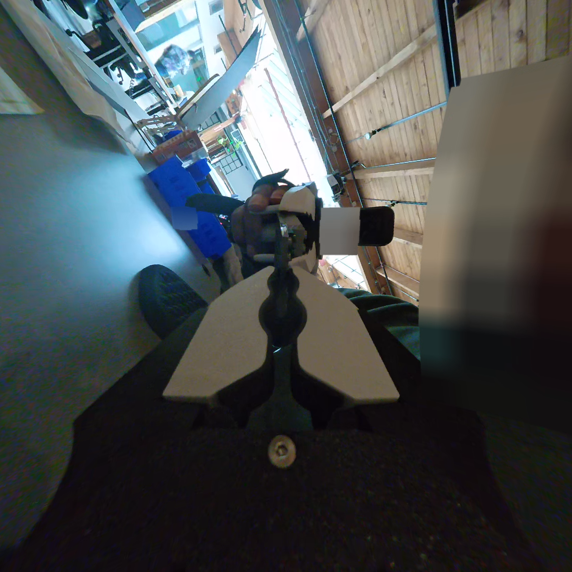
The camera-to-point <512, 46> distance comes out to 193.0 cm.
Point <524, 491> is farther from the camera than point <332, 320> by 6.8 cm.
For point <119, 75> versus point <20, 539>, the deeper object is point <119, 75>.
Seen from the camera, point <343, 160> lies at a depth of 488.7 cm.
